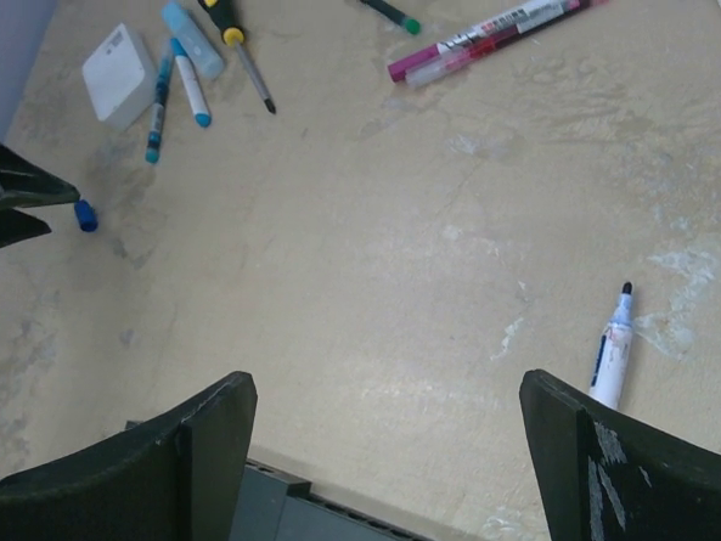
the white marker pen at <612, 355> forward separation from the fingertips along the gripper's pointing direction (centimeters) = 8.1
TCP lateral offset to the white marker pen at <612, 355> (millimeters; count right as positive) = +113
